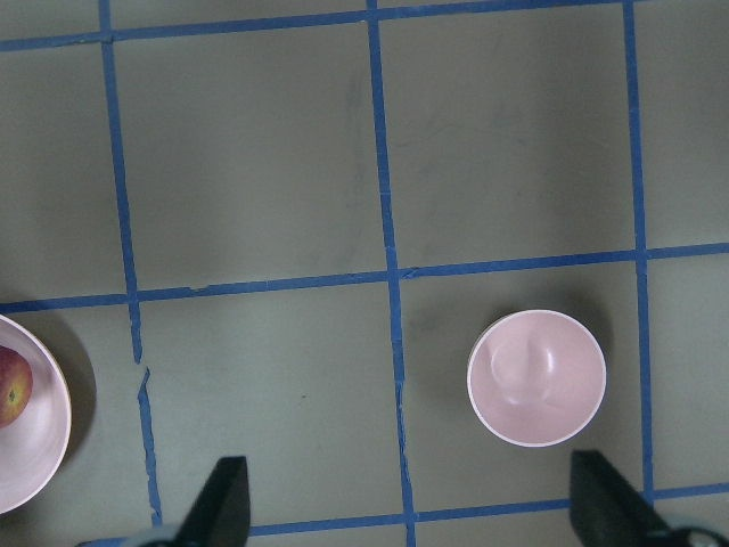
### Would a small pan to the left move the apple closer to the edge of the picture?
No.

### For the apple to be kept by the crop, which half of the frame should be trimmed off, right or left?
Right.

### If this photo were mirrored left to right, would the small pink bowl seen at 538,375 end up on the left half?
Yes.

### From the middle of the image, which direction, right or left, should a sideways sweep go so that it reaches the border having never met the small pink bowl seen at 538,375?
Left.

